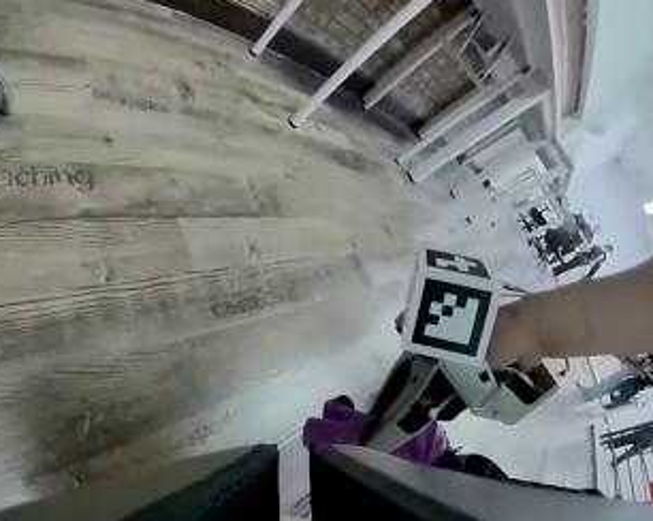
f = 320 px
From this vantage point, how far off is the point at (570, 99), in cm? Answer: 257.5 cm.
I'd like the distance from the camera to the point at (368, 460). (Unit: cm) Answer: 8.6 cm.
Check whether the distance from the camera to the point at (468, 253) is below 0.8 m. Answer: No.
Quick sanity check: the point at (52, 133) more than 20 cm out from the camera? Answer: Yes.
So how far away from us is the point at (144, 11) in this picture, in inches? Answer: 27.5 in.
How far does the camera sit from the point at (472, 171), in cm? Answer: 331.3 cm.
